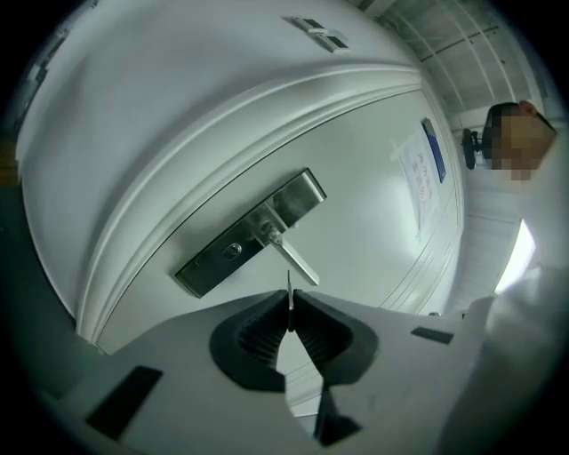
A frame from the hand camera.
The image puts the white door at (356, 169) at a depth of 27.2 cm.
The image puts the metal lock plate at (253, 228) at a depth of 22.9 cm.
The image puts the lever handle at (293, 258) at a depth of 19.7 cm.
